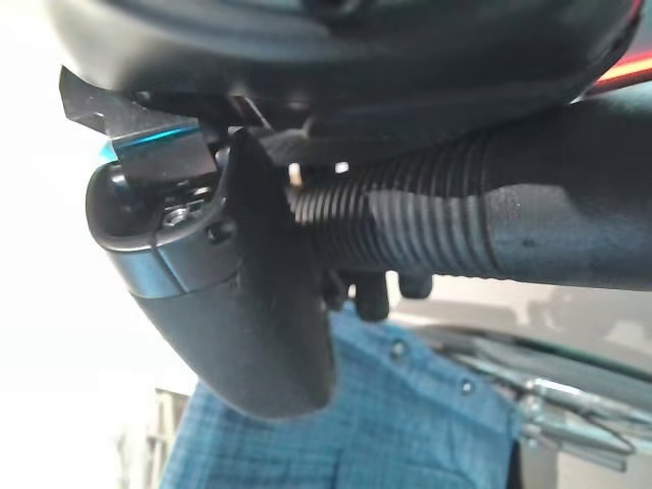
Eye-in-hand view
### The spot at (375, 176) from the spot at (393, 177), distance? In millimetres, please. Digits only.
5

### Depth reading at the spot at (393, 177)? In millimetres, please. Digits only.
68

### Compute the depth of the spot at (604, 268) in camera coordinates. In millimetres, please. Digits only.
51

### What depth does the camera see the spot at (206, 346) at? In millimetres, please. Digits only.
67

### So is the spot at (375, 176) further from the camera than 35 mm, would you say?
Yes.

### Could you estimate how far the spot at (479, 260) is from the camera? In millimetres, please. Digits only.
62

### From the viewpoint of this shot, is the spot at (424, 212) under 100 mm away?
Yes.

